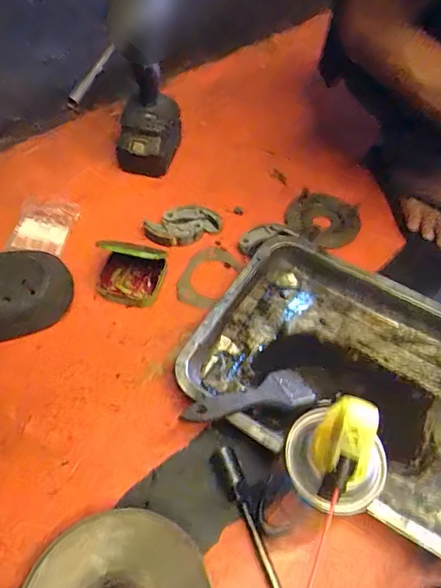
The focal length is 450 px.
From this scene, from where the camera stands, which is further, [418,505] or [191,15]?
[191,15]

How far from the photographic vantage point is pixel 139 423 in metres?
0.487

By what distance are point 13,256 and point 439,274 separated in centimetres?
58.5

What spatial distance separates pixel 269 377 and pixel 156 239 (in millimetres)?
259

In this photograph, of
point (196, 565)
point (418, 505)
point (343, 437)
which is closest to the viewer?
point (343, 437)

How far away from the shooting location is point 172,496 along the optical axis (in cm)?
44.3

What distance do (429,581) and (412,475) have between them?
92 millimetres

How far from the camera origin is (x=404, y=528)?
394 millimetres

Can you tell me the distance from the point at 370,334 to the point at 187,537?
0.312m

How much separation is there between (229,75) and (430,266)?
66.5cm

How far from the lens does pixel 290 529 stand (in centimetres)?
40.6

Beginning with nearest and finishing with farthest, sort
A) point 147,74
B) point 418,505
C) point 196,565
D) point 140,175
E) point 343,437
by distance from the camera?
point 343,437, point 196,565, point 418,505, point 147,74, point 140,175

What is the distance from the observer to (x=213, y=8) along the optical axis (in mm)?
721

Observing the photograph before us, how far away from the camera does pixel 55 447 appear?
1.537ft

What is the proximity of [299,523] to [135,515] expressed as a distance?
14.8cm

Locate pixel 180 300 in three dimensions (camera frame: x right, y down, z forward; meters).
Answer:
(-0.053, 0.008, 0.583)

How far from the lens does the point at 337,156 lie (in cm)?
92.0

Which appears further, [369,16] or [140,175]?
[140,175]

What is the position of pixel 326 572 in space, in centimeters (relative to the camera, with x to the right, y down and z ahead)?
(9.5, 25.1, 40.2)

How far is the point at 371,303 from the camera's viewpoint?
0.561 meters

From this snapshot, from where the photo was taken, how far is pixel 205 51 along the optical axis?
2.805 feet

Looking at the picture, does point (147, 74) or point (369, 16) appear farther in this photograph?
point (147, 74)

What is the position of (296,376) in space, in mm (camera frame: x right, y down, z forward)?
(84, 92, 496)
